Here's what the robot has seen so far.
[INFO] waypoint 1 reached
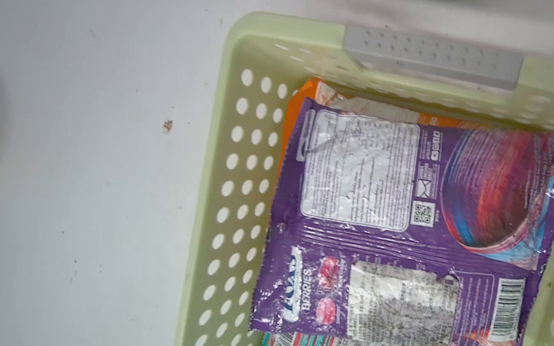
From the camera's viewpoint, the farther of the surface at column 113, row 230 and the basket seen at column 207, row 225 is the surface at column 113, row 230.
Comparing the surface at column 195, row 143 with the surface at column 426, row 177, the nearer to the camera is the surface at column 426, row 177.
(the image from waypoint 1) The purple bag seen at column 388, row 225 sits 18.0 cm from the camera.
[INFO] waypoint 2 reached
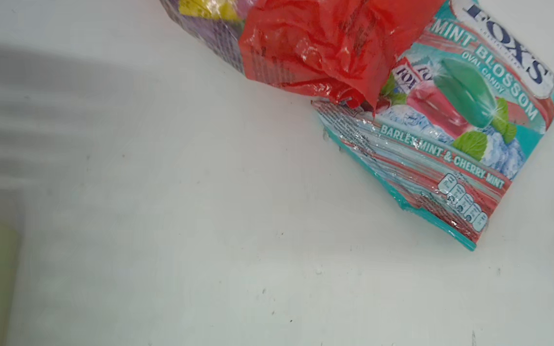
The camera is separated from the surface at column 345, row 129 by 19.7 cm.
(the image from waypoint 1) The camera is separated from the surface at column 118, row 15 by 34.5 cm.
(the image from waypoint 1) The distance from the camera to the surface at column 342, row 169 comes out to 19.1 cm.
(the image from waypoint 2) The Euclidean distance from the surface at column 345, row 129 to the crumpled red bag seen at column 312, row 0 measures 6.8 cm.
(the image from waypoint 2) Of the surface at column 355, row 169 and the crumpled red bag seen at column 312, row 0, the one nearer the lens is the crumpled red bag seen at column 312, row 0.
